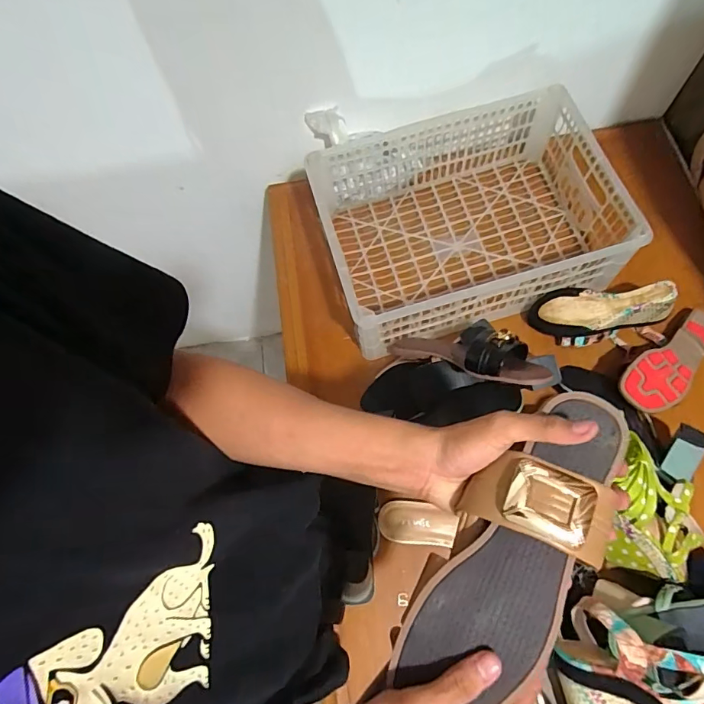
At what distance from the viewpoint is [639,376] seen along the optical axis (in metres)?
0.619

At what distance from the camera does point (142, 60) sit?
2.319 ft

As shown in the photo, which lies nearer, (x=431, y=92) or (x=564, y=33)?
(x=564, y=33)

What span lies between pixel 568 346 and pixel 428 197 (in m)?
0.370

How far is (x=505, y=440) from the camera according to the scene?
309 mm

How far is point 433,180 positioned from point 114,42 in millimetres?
538

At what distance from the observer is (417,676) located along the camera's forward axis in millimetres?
295

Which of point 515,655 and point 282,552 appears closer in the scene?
point 515,655

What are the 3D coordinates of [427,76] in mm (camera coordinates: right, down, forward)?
(127, -457, 757)

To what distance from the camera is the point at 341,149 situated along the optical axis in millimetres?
738

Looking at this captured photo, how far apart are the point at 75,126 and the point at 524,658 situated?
995 millimetres

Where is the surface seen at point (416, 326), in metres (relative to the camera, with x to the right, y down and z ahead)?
(0.103, -0.040, 0.706)

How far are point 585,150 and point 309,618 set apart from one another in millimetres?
758

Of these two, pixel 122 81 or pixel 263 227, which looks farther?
pixel 263 227

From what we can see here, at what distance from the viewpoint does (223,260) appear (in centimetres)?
103.7

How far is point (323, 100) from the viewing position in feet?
2.562

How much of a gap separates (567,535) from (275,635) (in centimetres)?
23.4

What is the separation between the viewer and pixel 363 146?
0.742 m

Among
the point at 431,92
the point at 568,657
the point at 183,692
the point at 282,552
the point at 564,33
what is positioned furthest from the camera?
the point at 431,92

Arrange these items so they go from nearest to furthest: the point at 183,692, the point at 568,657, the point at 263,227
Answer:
the point at 183,692 < the point at 568,657 < the point at 263,227

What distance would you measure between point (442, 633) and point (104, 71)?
88.1 cm

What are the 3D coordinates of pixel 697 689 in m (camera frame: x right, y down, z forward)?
(0.336, 0.328, 0.410)

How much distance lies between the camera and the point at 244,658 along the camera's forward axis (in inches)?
12.36
